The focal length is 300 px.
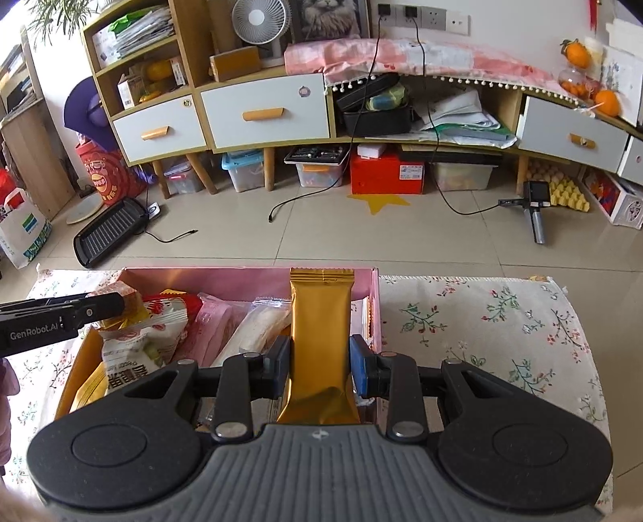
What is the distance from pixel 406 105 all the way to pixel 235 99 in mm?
466

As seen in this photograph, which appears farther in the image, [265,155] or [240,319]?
[265,155]

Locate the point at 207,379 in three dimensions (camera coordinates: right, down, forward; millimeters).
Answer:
(-34, 33, 84)

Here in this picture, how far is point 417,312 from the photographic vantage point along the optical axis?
245 millimetres

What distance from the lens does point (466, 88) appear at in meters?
0.675

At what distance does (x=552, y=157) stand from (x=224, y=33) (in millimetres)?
1055

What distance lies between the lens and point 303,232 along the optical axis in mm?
822

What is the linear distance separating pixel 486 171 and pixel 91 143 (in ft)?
4.846

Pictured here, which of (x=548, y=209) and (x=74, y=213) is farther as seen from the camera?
(x=74, y=213)

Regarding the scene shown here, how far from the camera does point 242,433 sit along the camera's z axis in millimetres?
55

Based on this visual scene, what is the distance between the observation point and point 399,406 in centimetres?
6.5

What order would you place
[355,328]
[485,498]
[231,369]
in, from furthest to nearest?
[355,328]
[231,369]
[485,498]

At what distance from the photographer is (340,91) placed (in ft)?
2.228

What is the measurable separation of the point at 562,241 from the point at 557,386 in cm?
77.3

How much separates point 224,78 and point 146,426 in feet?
2.848

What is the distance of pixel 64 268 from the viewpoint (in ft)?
2.897

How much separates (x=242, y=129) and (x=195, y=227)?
0.347 m

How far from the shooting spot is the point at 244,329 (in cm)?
20.6

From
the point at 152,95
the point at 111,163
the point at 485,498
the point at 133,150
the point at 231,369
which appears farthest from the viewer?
the point at 111,163

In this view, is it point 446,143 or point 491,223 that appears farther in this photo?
point 491,223

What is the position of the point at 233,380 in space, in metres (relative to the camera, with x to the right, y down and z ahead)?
(-0.024, 0.030, 0.078)

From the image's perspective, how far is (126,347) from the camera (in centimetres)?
15.4

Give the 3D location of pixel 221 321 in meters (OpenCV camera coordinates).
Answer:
(-0.075, 0.037, 0.222)
